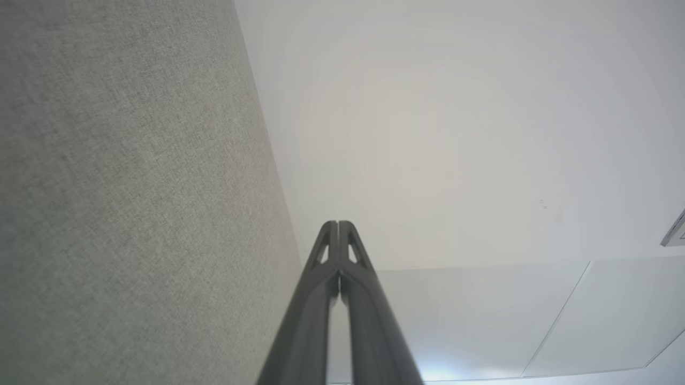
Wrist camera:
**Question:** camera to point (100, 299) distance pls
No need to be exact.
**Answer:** 0.13m.

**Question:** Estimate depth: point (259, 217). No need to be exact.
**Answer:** 0.33m.

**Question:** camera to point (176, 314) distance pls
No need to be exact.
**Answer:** 0.18m.

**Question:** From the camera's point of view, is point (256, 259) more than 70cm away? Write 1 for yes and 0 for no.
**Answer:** 0

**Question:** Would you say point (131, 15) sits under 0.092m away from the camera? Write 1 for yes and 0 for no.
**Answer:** 0

